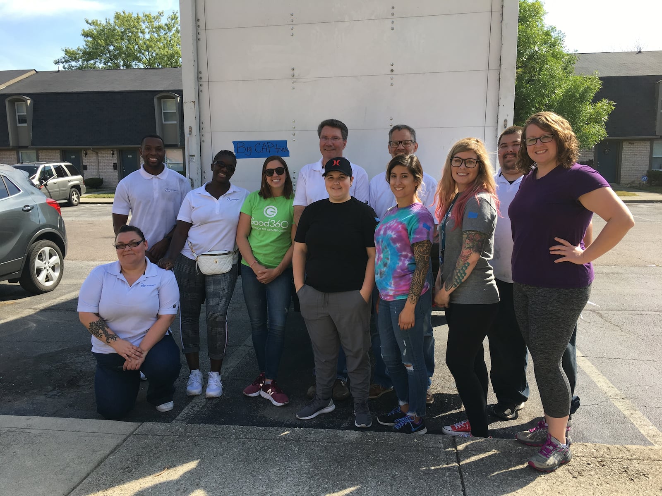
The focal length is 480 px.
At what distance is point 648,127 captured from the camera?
26.0m

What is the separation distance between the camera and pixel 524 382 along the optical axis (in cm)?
342

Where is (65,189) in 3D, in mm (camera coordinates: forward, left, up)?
(19750, 10826, 2367)

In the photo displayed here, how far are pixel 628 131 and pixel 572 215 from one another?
1129 inches

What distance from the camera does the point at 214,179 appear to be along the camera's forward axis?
368cm

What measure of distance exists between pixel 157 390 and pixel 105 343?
51 centimetres

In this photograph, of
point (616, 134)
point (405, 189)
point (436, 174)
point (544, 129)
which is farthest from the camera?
point (616, 134)

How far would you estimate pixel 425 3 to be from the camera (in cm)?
391

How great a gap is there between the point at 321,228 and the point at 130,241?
51.4 inches

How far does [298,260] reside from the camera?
3.25 meters

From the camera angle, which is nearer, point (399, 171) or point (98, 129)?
point (399, 171)

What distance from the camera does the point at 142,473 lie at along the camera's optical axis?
2598 mm

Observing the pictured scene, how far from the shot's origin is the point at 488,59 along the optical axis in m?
3.91

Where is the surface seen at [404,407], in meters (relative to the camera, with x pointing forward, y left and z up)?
(3.21, -0.49, -1.06)

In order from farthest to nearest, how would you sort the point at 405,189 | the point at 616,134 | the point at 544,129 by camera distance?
1. the point at 616,134
2. the point at 405,189
3. the point at 544,129

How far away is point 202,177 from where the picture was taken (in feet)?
14.4

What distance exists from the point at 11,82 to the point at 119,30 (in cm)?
1731

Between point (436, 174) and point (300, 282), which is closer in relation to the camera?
point (300, 282)

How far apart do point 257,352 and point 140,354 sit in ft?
2.82

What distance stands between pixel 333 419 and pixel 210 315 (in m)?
1.20

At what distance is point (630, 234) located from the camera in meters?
11.7

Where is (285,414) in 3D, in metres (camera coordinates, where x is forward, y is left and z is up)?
(3.48, 0.33, -1.20)

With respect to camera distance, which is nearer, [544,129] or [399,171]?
[544,129]
